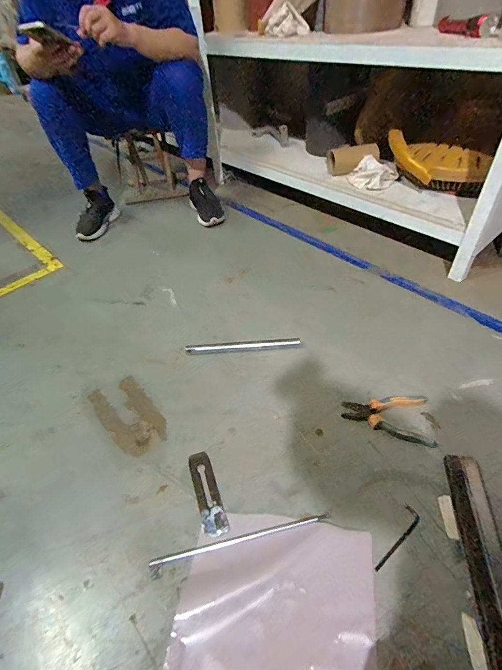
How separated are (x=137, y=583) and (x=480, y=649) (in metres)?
0.52

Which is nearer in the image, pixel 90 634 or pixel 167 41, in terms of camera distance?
pixel 90 634

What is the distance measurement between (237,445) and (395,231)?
34.56 inches

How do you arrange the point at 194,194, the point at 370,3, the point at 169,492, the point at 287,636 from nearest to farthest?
the point at 287,636 < the point at 169,492 < the point at 370,3 < the point at 194,194

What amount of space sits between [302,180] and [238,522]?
118.1cm

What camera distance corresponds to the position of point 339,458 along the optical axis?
0.69 meters

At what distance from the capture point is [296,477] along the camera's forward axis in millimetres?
670

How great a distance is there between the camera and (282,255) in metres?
1.17

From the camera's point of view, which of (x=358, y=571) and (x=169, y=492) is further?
(x=169, y=492)

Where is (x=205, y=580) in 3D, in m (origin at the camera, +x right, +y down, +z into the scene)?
(-0.076, 0.407, 0.565)

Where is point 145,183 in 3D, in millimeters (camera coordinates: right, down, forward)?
(-490, -701, 1579)

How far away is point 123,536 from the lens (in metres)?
0.62

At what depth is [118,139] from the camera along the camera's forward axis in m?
1.43

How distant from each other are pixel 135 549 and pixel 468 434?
676 mm

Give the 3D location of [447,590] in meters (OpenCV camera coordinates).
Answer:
(0.304, 0.396, 0.527)

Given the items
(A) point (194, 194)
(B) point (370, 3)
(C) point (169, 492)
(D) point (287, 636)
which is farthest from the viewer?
(A) point (194, 194)

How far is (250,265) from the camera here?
1161mm

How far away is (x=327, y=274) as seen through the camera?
41.96 inches

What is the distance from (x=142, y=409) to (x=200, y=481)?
0.764 ft

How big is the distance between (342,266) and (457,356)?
0.44 m

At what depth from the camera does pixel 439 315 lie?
91.9 centimetres

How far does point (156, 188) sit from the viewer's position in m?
1.61

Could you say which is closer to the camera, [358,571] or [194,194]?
[358,571]
